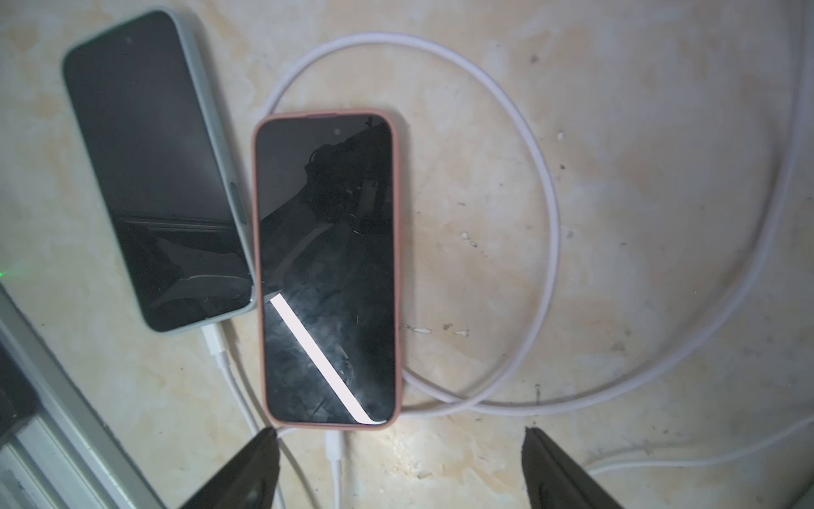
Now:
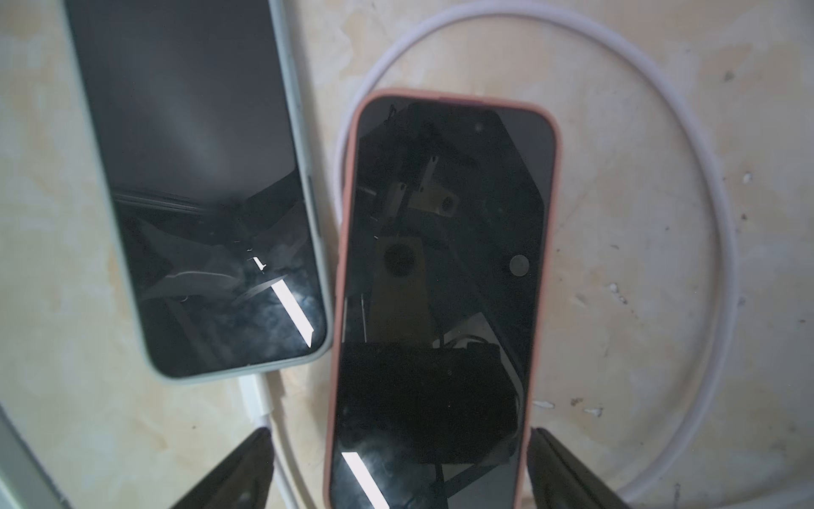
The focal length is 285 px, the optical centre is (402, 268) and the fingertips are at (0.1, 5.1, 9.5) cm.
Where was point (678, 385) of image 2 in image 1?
[527, 306]
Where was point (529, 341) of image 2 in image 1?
[393, 283]
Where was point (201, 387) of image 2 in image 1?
[183, 340]
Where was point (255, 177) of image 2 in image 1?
[208, 193]
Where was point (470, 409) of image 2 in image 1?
[358, 335]
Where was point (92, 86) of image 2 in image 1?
[91, 144]
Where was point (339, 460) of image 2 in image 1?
[271, 377]
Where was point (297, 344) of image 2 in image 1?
[237, 300]
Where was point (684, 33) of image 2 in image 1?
[493, 33]
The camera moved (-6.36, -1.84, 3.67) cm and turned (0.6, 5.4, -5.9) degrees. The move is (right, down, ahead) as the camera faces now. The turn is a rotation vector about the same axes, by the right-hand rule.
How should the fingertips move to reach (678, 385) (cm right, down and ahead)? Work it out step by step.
In image 1: (527, 306)
Lens distortion: small
Without the rotation = (527, 306) rotated by (-0.6, -5.4, 5.9) degrees = (492, 319)
Disparity in x = 492 - 678 = -186 px
Pixels from centre = 492 - 402 = 90 px
Depth = (focal length * move right - pixels from centre * move ahead) / disparity = (285 * (-6.36) - 90 * 3.67) / (-186) = (-1812.6 - 330.3) / (-186) = -2142.9 / (-186) = 11.5 cm
Right of the camera ≈ 11.2 cm
Down from the camera ≈ 4.4 cm
From the fingertips = (right, down, depth) - fingertips = (11.2, 4.4, 11.5) - (0.1, 5.1, 9.5) = (11.1, -0.7, 2.0) cm
Between the fingers? no
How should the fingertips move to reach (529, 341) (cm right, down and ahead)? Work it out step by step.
In image 1: (393, 283)
Lens distortion: small
Without the rotation = (393, 283) rotated by (-0.6, -5.4, 5.9) degrees = (364, 284)
Disparity in x = 364 - 529 = -165 px
Pixels from centre = 364 - 402 = -38 px
Depth = (focal length * move right - pixels from centre * move ahead) / disparity = (285 * (-6.36) - (-38) * 3.67) / (-165) = (-1812.6 - (-139.46)) / (-165) = -1673.14 / (-165) = 10.1 cm
Right of the camera ≈ 4.5 cm
Down from the camera ≈ 2.4 cm
From the fingertips = (right, down, depth) - fingertips = (4.5, 2.4, 10.1) - (0.1, 5.1, 9.5) = (4.4, -2.7, 0.6) cm
Between the fingers? no
